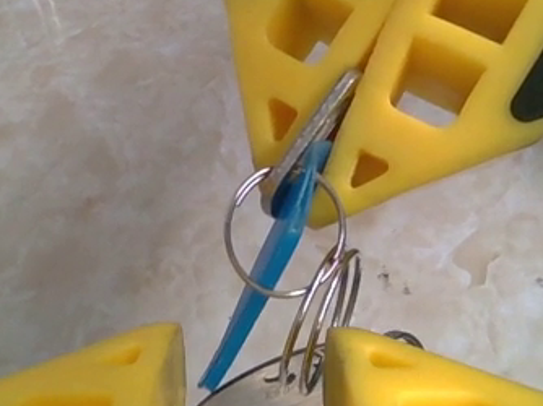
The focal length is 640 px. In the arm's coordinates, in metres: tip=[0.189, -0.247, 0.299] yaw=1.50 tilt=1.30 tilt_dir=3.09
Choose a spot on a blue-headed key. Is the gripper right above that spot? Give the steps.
Blue-headed key: pixel (295, 198)
Where the gripper would land: below the picture
Offset right in the picture ≈ 0.007 m
Offset up in the picture ≈ 0.015 m
Picture right, in the arm's axes = (cos(yaw), sin(yaw)) = (cos(1.50), sin(1.50)) = (0.071, 0.997)
Picture up, in the arm's axes = (-sin(yaw), cos(yaw)) = (-0.997, 0.071)
Move = offset right * picture right + offset up * picture up = 0.007 * (0.071, 0.997) + 0.015 * (-0.997, 0.071) = (-0.014, 0.008) m
Target = tip + move = (0.189, -0.247) + (-0.014, 0.008) = (0.175, -0.239) m
Length of the move = sqrt((-0.014)^2 + 0.008^2) = 0.016 m
Lined up (within 0.02 m)? 0.016 < 0.02, so yes
